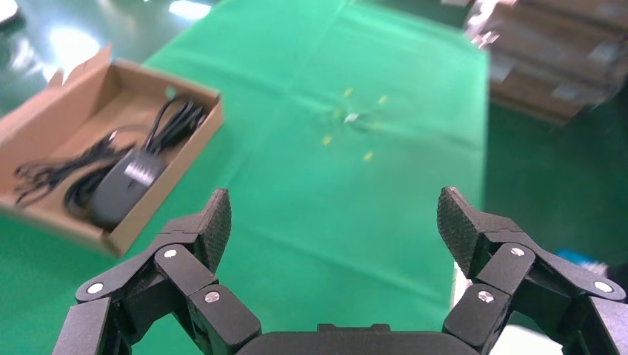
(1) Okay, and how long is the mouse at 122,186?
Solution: 9.5 cm.
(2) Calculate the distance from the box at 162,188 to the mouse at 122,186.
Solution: 4.4 cm.
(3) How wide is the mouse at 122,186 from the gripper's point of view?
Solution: 4.5 cm.
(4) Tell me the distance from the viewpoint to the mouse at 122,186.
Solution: 35.4 cm.
